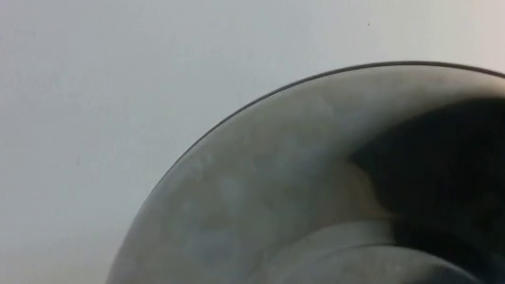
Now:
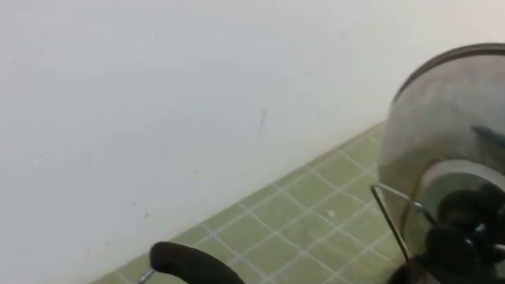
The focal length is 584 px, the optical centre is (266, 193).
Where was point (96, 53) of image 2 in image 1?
out of view
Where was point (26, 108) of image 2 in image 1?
out of view
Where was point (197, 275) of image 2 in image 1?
out of view
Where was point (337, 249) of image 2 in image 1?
out of view
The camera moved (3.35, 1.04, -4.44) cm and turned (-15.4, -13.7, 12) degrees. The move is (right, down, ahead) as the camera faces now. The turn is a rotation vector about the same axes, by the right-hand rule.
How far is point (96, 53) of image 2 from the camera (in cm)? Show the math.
Match in image 1: out of view, so can't triangulate
Estimated depth ≈ 45.2 cm
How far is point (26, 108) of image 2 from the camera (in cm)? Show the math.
Match in image 1: out of view, so can't triangulate
Estimated depth ≈ 43.5 cm
